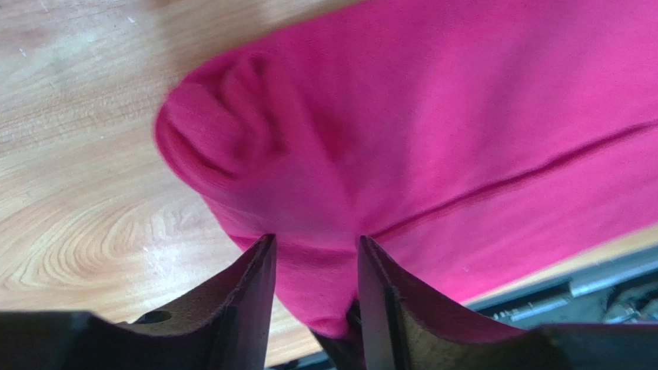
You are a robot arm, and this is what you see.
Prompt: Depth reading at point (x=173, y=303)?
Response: Approximately 8.1 centimetres

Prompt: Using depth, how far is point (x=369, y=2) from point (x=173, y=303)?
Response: Approximately 10.1 centimetres

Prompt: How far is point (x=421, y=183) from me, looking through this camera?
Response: Approximately 17.5 centimetres

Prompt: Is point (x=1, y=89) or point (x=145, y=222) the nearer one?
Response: Point (x=1, y=89)

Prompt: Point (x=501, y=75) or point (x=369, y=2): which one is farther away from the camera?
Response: Point (x=501, y=75)

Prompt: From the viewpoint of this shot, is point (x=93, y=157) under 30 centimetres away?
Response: Yes

